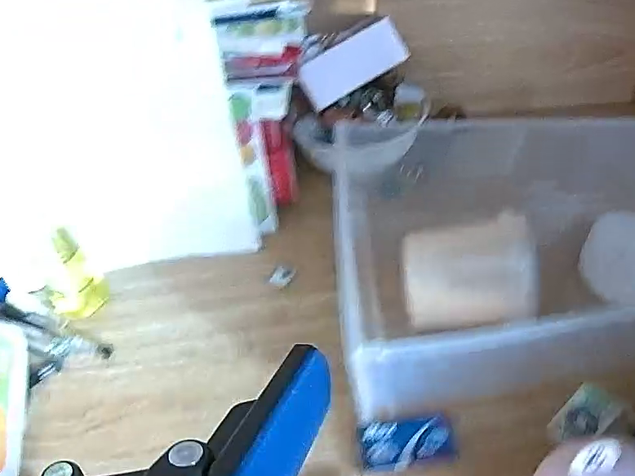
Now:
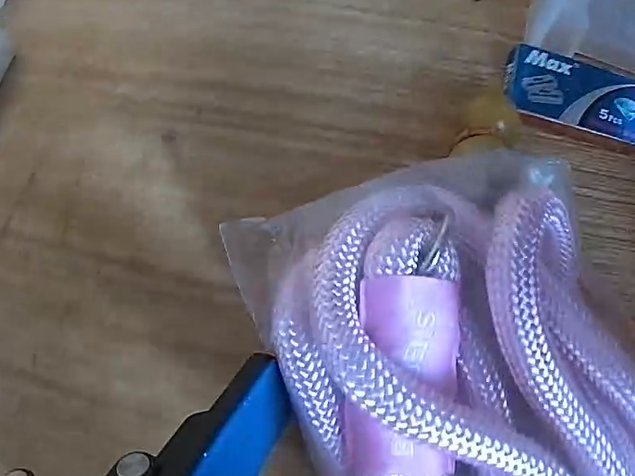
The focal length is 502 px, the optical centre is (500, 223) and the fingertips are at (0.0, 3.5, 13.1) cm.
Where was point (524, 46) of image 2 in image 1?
[360, 429]
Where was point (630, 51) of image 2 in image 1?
[427, 398]
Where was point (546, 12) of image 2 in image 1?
[363, 407]
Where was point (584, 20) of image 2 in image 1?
[386, 404]
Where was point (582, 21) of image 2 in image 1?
[388, 399]
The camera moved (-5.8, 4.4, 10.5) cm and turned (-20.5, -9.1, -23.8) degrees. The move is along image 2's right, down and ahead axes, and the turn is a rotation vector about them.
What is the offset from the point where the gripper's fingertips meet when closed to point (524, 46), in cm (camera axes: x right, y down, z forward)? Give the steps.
In image 1: (360, 429)
Lens distortion: too large to triangulate
Depth ≈ 15.6 cm
Right of the camera ≈ 0.8 cm
Down from the camera ≈ -5.7 cm
From the fingertips = (right, down, depth) − fingertips = (0.8, -5.7, 15.6) − (0.0, 3.5, 13.1) = (0.8, -9.2, 2.5) cm
Between the fingers? no
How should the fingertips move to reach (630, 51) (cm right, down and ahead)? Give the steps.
In image 1: (427, 398)
Lens distortion: too large to triangulate
Depth ≈ 15.6 cm
Right of the camera ≈ 4.3 cm
Down from the camera ≈ -5.7 cm
From the fingertips = (right, down, depth) − fingertips = (4.3, -5.7, 15.6) − (0.0, 3.5, 13.1) = (4.3, -9.2, 2.5) cm
Between the fingers? no
